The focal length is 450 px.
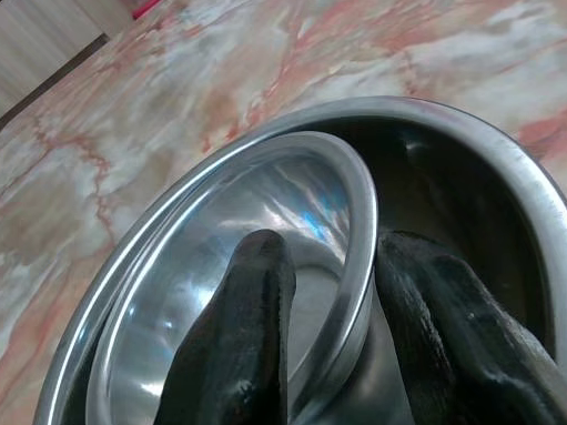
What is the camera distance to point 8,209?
505 millimetres

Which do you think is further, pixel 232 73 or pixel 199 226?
pixel 232 73

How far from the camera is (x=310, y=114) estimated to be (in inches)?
7.29

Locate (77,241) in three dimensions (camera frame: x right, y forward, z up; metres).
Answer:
(-0.157, 0.343, -0.022)

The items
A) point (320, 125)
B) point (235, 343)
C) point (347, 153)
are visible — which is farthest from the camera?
point (320, 125)

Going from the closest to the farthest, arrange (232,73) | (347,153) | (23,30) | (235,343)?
(235,343), (347,153), (232,73), (23,30)

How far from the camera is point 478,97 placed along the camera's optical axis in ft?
0.665

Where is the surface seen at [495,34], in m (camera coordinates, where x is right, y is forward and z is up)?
(0.107, 0.225, 0.089)

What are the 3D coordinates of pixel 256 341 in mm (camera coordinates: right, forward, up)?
(-4, 63, -18)

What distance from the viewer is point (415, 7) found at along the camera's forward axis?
11.26 inches

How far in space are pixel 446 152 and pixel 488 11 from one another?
147 mm

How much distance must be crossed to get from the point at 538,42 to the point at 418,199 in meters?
0.110

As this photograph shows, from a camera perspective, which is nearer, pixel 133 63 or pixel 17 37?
pixel 133 63

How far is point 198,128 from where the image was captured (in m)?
0.350

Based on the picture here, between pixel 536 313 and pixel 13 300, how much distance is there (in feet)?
1.178

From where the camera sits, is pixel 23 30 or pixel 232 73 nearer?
pixel 232 73

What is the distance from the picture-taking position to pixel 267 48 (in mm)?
377

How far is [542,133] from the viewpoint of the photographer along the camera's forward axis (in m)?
0.171

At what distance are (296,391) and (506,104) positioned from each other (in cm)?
16.0

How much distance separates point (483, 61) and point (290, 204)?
12.7 centimetres

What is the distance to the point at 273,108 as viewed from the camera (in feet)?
0.993

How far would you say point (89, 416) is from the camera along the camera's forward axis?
146mm

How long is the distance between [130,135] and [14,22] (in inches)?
27.34
